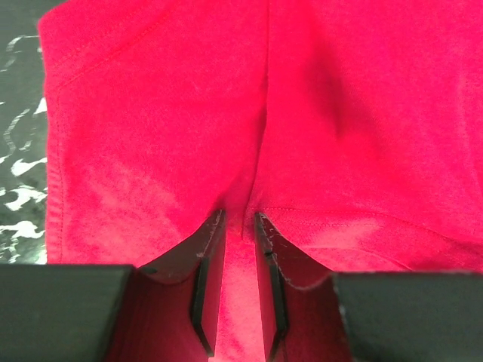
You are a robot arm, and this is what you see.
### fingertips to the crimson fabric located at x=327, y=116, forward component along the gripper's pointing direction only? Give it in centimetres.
Approximately 3.1 cm.

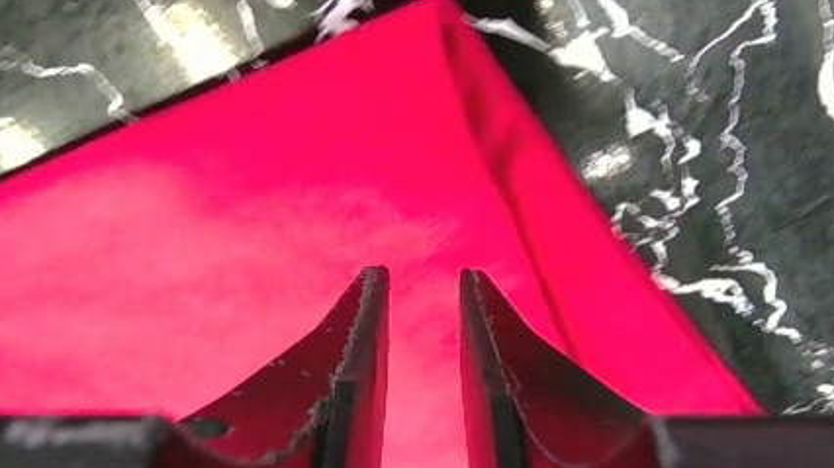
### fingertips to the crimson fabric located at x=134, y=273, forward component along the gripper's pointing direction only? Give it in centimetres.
Approximately 2.0 cm.

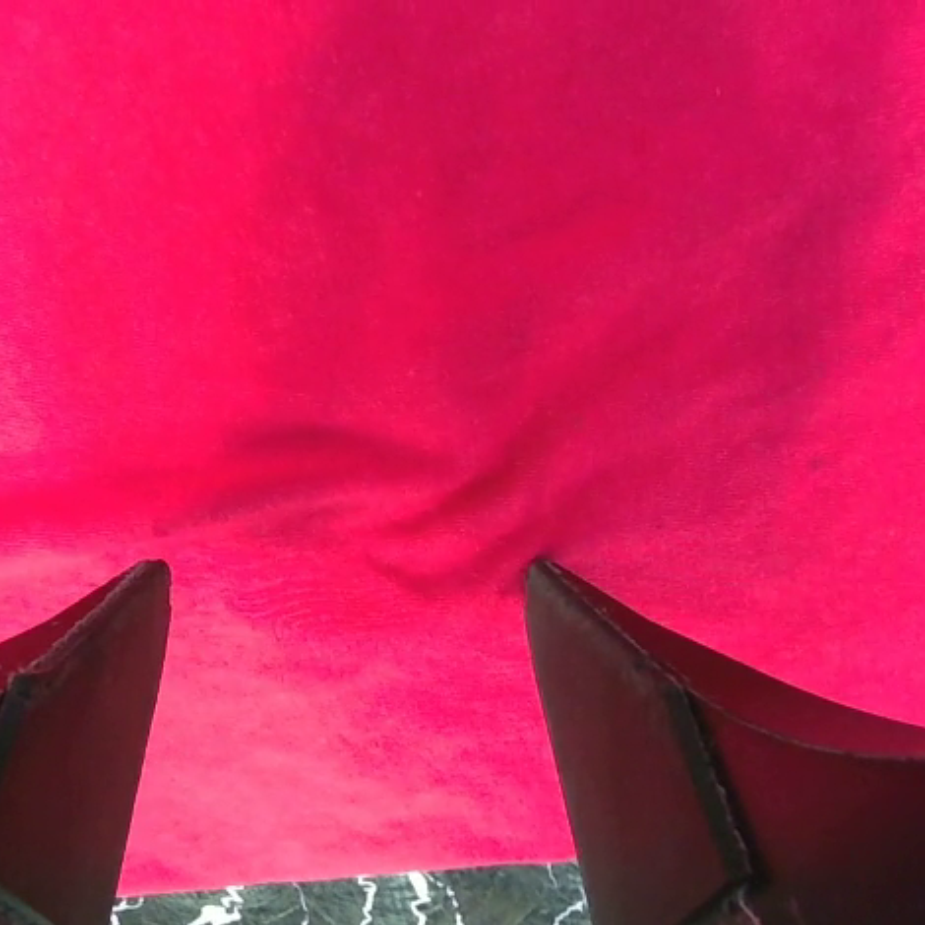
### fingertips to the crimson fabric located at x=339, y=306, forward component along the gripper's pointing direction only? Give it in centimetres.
Approximately 2.4 cm.

